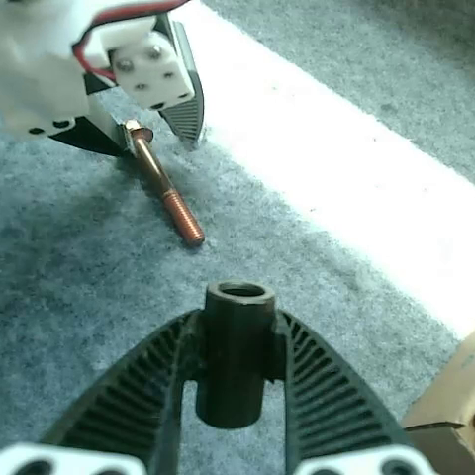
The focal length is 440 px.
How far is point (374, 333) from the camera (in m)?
0.216
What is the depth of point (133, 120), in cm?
23.9
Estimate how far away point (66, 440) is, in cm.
7.5
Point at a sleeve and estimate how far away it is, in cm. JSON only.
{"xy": [238, 371], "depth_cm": 12.1}
